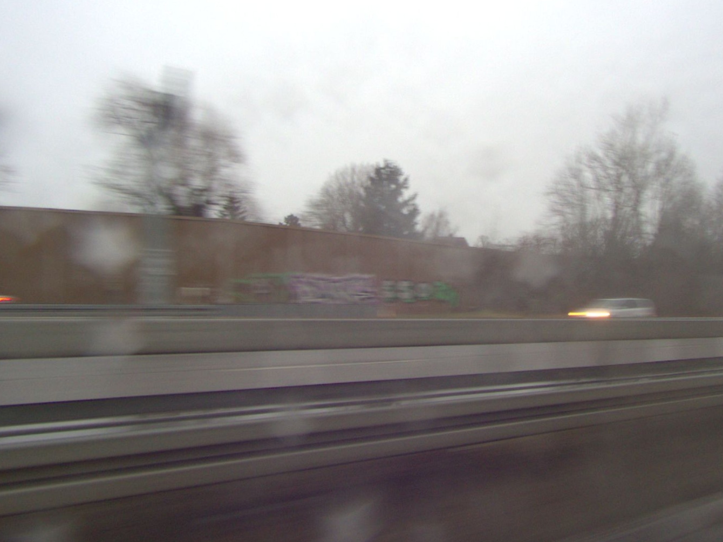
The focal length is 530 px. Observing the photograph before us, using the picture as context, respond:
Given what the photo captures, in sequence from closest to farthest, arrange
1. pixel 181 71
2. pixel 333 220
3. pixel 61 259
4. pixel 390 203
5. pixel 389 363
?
pixel 181 71 → pixel 389 363 → pixel 61 259 → pixel 333 220 → pixel 390 203

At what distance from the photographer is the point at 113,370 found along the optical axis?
2.68 meters

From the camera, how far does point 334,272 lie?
3204 cm

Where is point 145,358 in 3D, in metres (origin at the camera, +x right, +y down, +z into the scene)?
(-1.10, 0.43, 2.71)

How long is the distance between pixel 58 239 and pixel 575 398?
27636 millimetres

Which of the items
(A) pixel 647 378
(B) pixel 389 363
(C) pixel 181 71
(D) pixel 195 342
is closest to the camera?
(C) pixel 181 71

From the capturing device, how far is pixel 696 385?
5.06 meters

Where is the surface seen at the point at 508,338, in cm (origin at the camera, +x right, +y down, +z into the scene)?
(112, 50, 401)

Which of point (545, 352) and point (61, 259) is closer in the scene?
point (545, 352)

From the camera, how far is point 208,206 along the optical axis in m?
31.2

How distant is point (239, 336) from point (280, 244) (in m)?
27.3

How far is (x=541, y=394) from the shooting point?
3.94 metres

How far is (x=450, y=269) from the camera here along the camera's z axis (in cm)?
3752

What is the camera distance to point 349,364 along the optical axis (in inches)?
137

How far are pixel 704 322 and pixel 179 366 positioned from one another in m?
5.21

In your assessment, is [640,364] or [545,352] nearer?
[545,352]

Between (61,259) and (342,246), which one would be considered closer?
(61,259)

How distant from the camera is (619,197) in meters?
38.8

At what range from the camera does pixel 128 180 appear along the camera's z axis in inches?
1166

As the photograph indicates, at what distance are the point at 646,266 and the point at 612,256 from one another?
2.36 m

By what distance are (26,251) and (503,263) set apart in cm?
2942

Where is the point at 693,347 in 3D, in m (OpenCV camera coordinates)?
(3.64, 0.80, 5.75)

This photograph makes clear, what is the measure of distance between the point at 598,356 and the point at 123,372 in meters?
4.19
